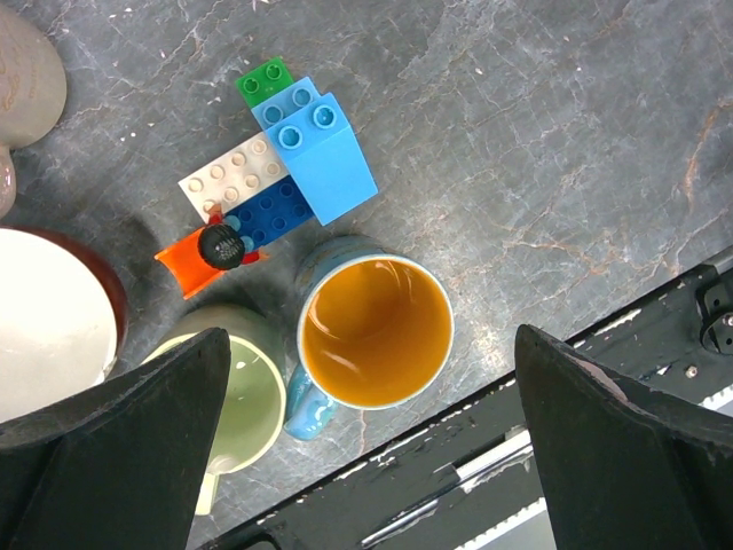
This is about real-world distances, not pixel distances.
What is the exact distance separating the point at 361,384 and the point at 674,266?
300 millimetres

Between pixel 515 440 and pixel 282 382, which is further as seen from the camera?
pixel 515 440

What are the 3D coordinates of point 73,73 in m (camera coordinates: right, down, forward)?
(-0.188, -0.129, 0.319)

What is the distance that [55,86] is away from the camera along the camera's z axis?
302 millimetres

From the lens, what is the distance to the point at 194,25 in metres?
0.33

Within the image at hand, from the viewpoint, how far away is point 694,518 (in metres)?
0.06

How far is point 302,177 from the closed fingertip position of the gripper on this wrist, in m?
0.09

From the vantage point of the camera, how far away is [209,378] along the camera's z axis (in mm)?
131

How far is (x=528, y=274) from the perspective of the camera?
0.39 metres

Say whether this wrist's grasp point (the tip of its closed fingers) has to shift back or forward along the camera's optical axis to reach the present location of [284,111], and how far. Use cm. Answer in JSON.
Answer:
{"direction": "forward", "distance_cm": 8.6}

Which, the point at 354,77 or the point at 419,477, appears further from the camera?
the point at 419,477

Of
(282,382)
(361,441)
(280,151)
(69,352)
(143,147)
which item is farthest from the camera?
(361,441)

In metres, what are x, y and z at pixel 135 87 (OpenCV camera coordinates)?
(-0.152, -0.123, 0.326)

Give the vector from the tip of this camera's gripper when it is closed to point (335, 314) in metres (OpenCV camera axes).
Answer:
(-0.024, 0.010, 0.215)

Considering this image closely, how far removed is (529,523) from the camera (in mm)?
432

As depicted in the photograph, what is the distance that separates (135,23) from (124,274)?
6.49 inches

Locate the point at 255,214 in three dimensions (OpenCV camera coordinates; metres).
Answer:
(-0.074, -0.040, 0.332)

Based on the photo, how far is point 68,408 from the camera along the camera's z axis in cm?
8.9

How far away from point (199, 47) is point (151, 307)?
18.0 centimetres

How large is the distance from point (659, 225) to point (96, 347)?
42.4 centimetres

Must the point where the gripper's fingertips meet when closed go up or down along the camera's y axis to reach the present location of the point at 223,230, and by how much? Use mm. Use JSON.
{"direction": "up", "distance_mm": 43}

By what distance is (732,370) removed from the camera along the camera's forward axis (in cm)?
43.6

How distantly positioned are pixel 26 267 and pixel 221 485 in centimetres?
21.1

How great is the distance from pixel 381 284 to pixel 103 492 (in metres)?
0.29

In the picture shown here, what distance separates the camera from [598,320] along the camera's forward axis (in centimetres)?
41.0

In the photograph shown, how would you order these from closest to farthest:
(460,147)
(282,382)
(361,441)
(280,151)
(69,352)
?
(280,151) → (282,382) → (69,352) → (460,147) → (361,441)

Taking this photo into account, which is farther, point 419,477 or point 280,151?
point 419,477
